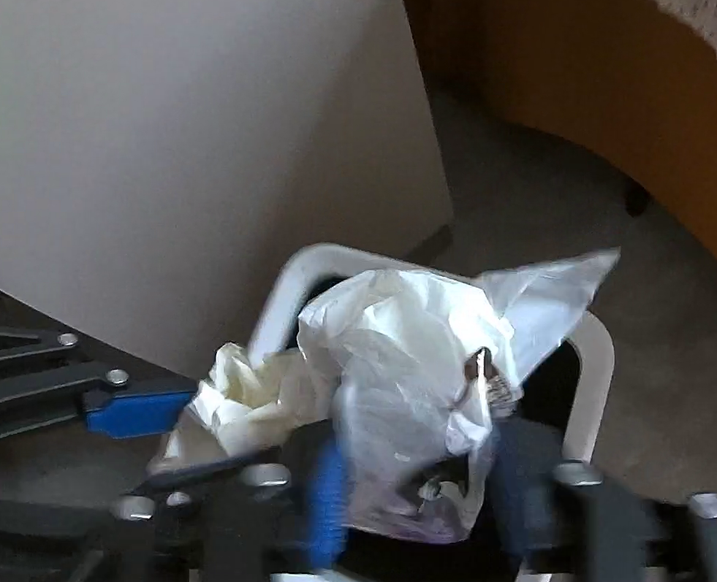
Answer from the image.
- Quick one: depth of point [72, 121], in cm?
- That's 19 centimetres.
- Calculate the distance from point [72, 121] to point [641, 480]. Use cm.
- About 61 centimetres apart.
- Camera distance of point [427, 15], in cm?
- Roughly 49 centimetres from the viewpoint.
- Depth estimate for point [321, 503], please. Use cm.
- I'd estimate 7 centimetres.
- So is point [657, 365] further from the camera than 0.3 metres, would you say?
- Yes
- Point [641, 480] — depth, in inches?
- Approximately 16 inches.
